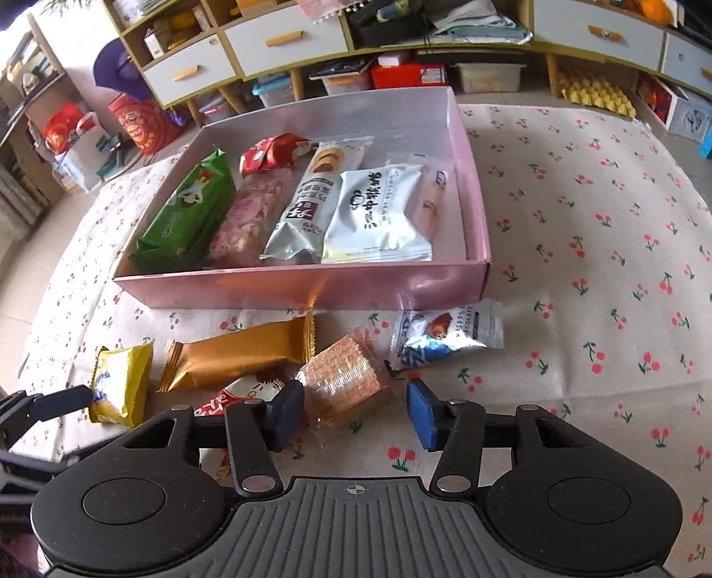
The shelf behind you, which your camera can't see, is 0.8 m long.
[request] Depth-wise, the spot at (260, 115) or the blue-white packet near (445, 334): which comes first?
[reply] the blue-white packet near (445, 334)
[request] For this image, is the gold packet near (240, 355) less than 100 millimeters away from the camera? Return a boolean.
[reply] false
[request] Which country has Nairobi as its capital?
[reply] Kenya
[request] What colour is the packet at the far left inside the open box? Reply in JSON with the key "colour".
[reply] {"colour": "green"}
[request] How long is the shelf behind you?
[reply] The shelf behind you is 0.8 m long.
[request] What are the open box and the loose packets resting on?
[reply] A cherry-patterned tablecloth
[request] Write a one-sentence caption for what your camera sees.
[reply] A black gripper reaches towards wrapped snacks scattered in front of an open box on a patterned tablecloth.
